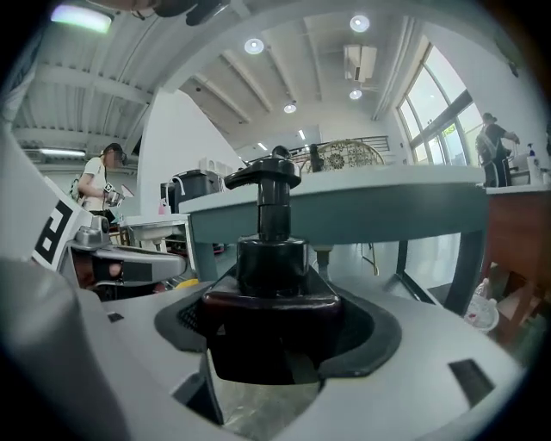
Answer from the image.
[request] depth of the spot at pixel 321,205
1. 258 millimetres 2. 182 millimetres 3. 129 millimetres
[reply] 2
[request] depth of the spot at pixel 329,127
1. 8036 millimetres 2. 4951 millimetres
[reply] 2
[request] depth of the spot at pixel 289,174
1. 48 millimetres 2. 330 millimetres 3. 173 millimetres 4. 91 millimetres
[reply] 4
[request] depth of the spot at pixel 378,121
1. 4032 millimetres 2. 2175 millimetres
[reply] 1
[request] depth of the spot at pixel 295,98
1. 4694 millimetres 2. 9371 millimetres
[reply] 1
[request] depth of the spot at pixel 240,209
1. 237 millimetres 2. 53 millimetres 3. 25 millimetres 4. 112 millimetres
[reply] 1
